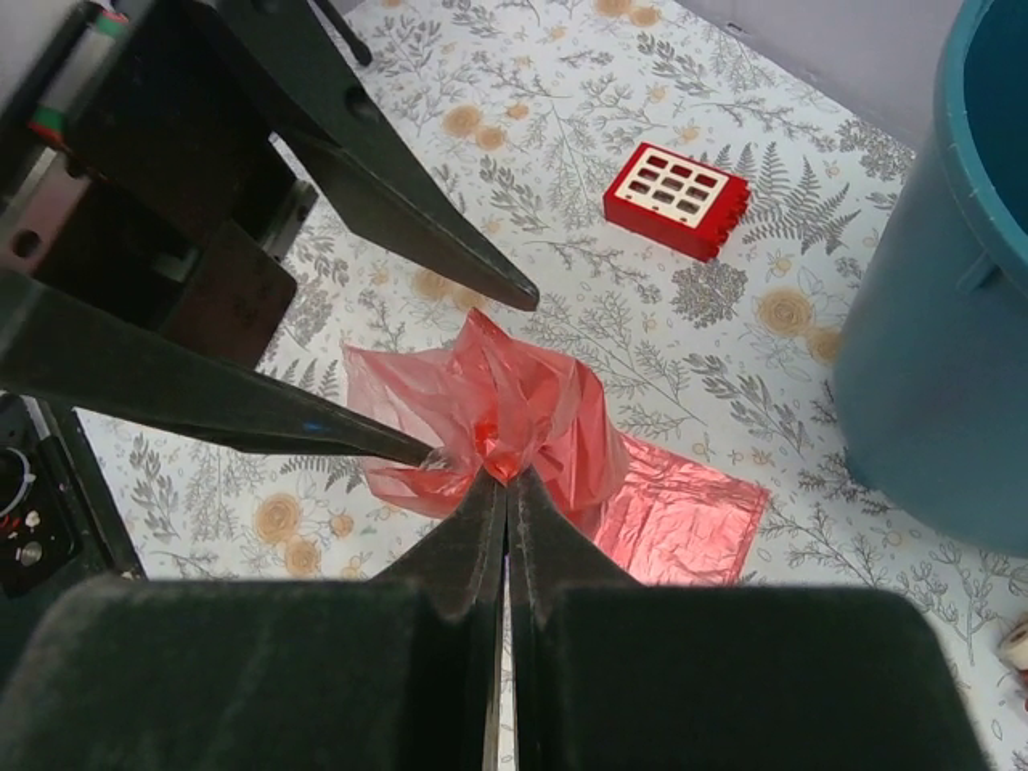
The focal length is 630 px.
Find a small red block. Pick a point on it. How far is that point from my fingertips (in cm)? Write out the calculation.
Where the fingertips would meet: at (508, 473), depth ≈ 14.9 cm
Small red block: at (672, 199), depth ≈ 49.8 cm
Forward = object depth - fingertip depth = 49.8 - 14.9 = 34.9 cm
Right of the fingertips ≈ 12.6 cm
Down from the fingertips ≈ -17.2 cm
Total distance = sqrt(forward^2 + right^2 + down^2) = sqrt(34.9^2 + 12.6^2 + (-17.2)^2) = 40.9 cm
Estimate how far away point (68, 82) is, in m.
0.127
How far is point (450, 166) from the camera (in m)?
0.603
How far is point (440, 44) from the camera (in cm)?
66.9
